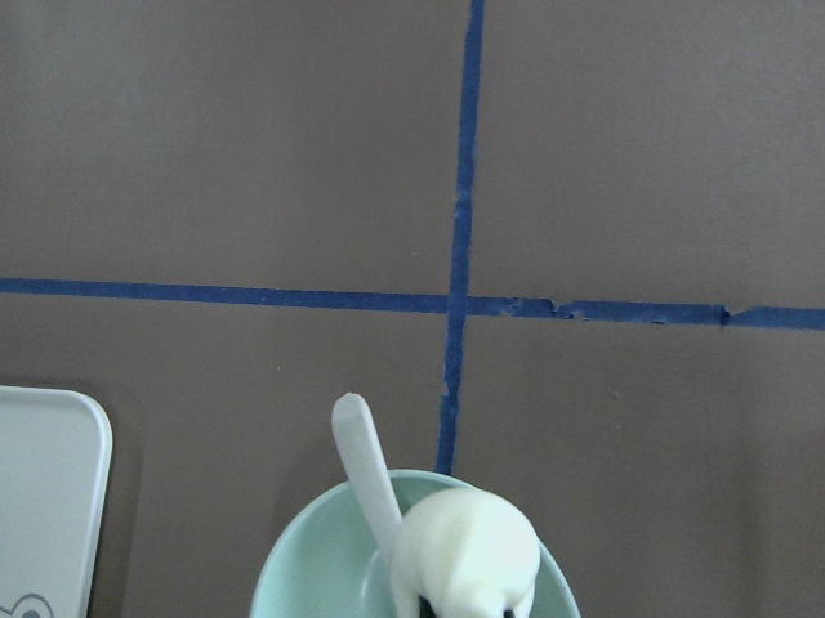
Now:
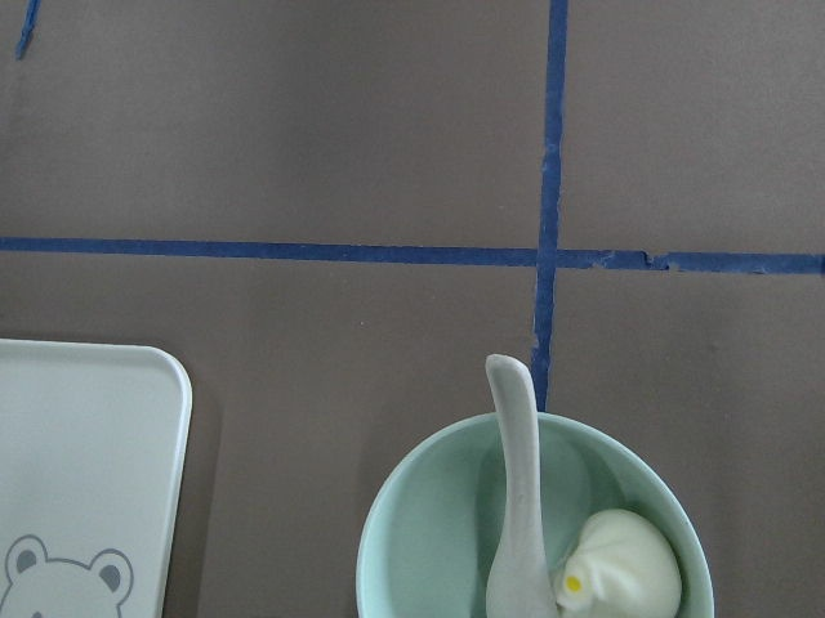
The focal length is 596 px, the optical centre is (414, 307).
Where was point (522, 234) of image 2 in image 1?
[434, 281]
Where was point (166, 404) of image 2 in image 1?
[88, 448]
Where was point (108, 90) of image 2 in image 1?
[40, 128]
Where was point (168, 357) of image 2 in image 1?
[87, 400]
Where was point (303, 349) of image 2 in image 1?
[221, 394]
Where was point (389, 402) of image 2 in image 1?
[303, 448]
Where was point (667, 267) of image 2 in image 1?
[571, 316]
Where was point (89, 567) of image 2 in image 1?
[11, 612]
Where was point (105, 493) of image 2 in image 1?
[26, 537]
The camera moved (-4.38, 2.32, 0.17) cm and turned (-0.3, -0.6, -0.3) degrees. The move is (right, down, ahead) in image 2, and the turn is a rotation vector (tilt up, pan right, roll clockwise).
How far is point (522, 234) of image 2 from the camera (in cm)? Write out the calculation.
Match in image 1: (434, 281)
Lens distortion: small
Corrected for the turn = (434, 281) rotated by (0.3, 0.6, 0.3) degrees = (440, 278)
Shift in x = 440 − 522 = -82 px
Pixels from centre = 440 − 414 = 26 px
Depth = (focal length × move right − pixels from centre × move ahead) / shift = (596 × (-4.38) − 26 × 0.17) / (-82) = (-2610.48 − 4.42) / (-82) = -2614.9 / (-82) = 31.9 cm
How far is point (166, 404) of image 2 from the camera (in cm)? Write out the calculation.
Match in image 1: (88, 448)
Lens distortion: small
Corrected for the turn = (88, 448) rotated by (0.3, 0.6, 0.3) degrees = (96, 442)
Shift in x = 96 − 166 = -70 px
Pixels from centre = 96 − 414 = -318 px
Depth = (focal length × move right − pixels from centre × move ahead) / shift = (596 × (-4.38) − (-318) × 0.17) / (-70) = (-2610.48 − (-54.06)) / (-70) = -2556.42 / (-70) = 36.5 cm
